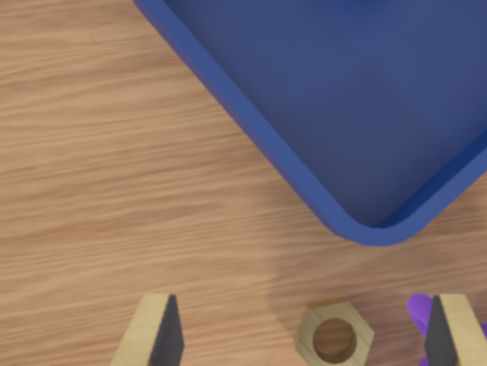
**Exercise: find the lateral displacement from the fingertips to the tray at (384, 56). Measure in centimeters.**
4.0 centimeters to the right or so.

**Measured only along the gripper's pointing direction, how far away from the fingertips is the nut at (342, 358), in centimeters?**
5.8 centimeters ahead.

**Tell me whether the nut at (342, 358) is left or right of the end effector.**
Right, judging by the image.

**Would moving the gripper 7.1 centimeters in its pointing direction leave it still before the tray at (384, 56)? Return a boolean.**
True

